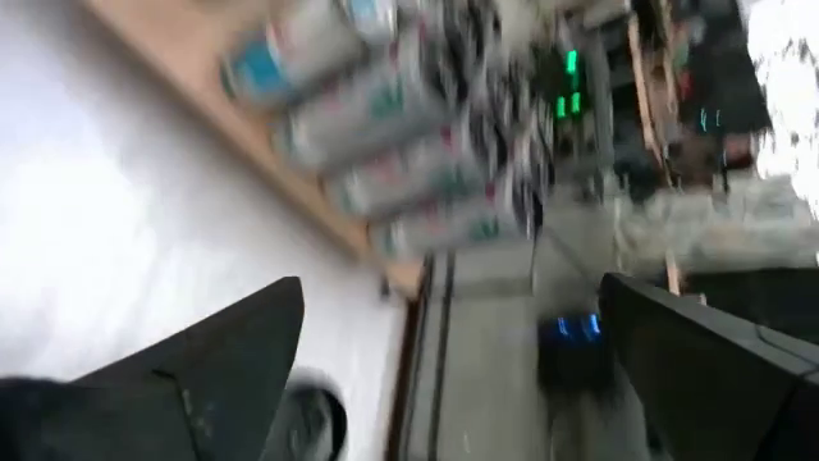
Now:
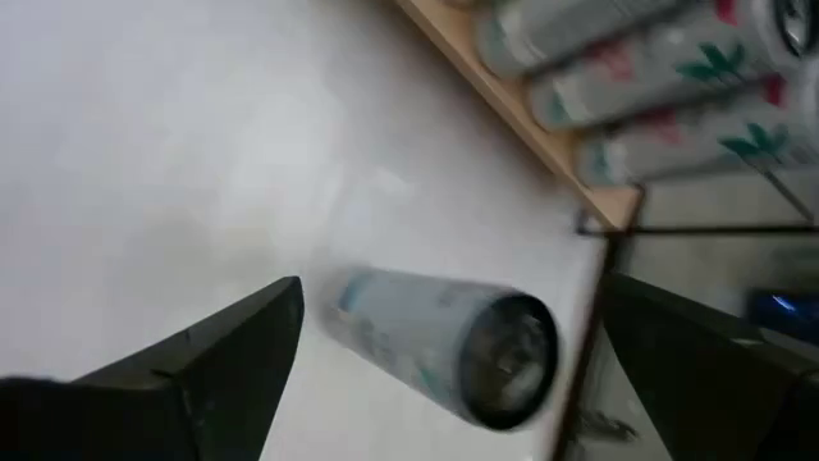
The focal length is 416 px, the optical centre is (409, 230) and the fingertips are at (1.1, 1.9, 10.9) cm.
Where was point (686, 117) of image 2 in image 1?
[442, 208]
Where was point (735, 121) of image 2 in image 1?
[472, 212]
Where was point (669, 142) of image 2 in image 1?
[434, 227]
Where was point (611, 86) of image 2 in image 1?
[385, 188]
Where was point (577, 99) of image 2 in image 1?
[363, 196]
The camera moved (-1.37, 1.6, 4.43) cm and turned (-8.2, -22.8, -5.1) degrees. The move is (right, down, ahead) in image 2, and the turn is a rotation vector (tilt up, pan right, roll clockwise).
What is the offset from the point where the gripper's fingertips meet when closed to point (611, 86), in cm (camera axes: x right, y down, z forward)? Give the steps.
Match in image 1: (385, 188)
Lens distortion: small
With the camera's turn undone = (385, 188) rotated by (8.2, 22.8, 5.1) degrees = (565, 127)
Shift in x = 565 − 611 = -46 px
Pixels from centre = 565 − 409 = 156 px
Depth = (focal length × move right − pixels from centre × move ahead) / shift = (416 × (-1.37) − 156 × 4.43) / (-46) = (-569.92 − 691.08) / (-46) = -1261 / (-46) = 27.4 cm
Right of the camera = (x − centre x) × depth / focal length = (611 − 409) × 27.4 / 416 = 13.3 cm
Down from the camera = (y − centre y) × depth / focal length = (86 − 230) × 27.4 / 416 = -9.5 cm
Offset = (right, down, depth) − fingertips = (13.3, -9.5, 27.4) − (1.1, 1.9, 10.9) = (12.2, -11.4, 16.5) cm
Between the fingers? no
